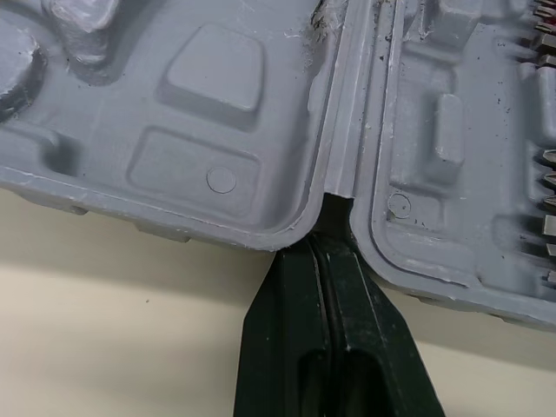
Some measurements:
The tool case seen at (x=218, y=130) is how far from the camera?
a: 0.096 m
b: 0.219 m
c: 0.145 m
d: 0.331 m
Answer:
a
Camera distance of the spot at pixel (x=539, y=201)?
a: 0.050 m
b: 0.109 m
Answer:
b
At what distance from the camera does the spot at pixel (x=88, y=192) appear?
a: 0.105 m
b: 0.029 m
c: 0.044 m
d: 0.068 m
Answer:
d
